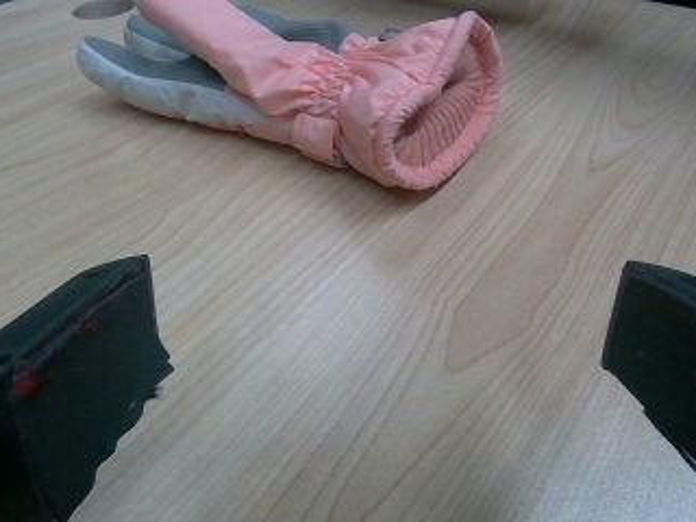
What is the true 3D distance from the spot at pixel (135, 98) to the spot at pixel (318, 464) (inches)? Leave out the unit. 8.3
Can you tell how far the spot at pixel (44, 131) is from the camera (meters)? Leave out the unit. 0.247
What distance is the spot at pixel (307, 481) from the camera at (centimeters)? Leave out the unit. 12.3
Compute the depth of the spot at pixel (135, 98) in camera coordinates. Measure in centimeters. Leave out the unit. 24.4
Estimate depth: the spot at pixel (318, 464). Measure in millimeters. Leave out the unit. 126
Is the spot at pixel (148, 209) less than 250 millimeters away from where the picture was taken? yes
